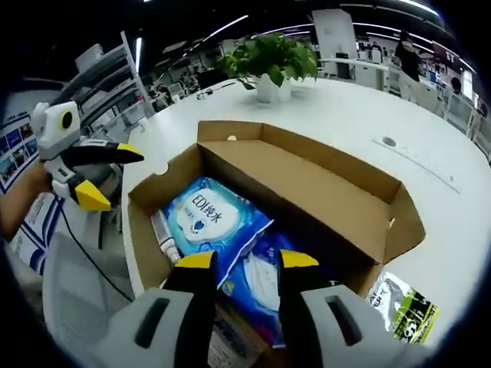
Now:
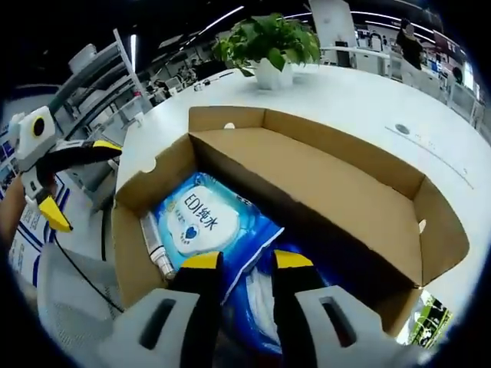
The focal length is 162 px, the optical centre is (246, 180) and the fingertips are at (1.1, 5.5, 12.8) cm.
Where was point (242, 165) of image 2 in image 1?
[243, 172]
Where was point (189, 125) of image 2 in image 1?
[198, 136]
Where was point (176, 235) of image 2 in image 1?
[186, 227]
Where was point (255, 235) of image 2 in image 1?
[251, 225]
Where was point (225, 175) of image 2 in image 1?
[228, 180]
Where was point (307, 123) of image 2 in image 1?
[299, 137]
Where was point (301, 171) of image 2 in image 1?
[290, 178]
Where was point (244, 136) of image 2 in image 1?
[245, 148]
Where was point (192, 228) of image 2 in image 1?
[200, 222]
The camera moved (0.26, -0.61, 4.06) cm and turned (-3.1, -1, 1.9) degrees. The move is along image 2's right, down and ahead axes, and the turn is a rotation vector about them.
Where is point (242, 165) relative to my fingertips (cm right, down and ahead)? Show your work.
In image 1: (243, 172)
Lens distortion: small
With the camera's turn undone = (243, 172) rotated by (3.1, 1, -1.9) degrees = (245, 163)
Disparity in x = 245 - 242 = 3 px, too small to triangulate
Estimated depth ≈ 13.4 cm
Right of the camera = (x - centre x) * depth / focal length = (242 - 246) * 13.4 / 162 = -0.3 cm
Down from the camera = (y - centre y) * depth / focal length = (165 - 180) * 13.4 / 162 = -1.2 cm
Offset = (right, down, depth) - fingertips = (-0.3, -1.2, 13.4) - (1.1, 5.5, 12.8) = (-1.4, -6.7, 0.6) cm
Is that point where the fingertips would close? no
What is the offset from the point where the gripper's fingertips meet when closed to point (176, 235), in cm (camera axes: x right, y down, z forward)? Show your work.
In image 1: (186, 227)
Lens distortion: too large to triangulate
Estimated depth ≈ 16.0 cm
Right of the camera ≈ -7.7 cm
Down from the camera ≈ 6.1 cm
Offset = (right, down, depth) - fingertips = (-7.7, 6.1, 16.0) - (1.1, 5.5, 12.8) = (-8.8, 0.6, 3.2) cm
Is that point where the fingertips would close? no
